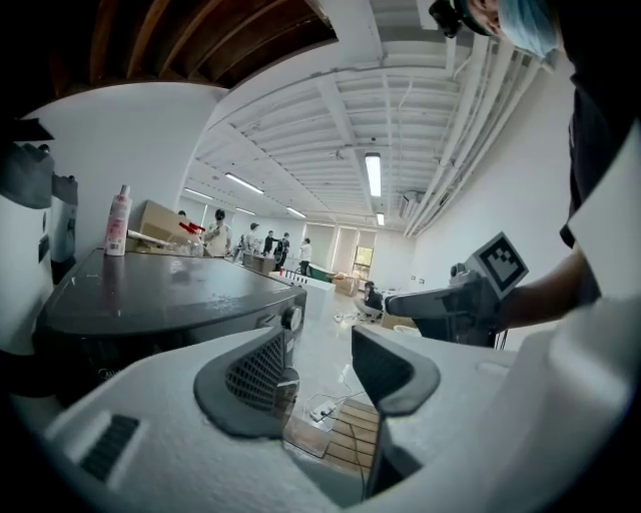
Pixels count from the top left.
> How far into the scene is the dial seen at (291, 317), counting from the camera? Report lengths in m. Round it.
The depth is 0.4m.
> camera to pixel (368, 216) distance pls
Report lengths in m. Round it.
4.7m from the camera.
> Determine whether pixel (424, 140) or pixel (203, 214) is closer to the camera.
Pixel (424, 140), it seems.
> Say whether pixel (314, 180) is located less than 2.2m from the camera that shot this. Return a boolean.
False
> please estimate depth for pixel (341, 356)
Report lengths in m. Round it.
Roughly 1.8m from the viewpoint.
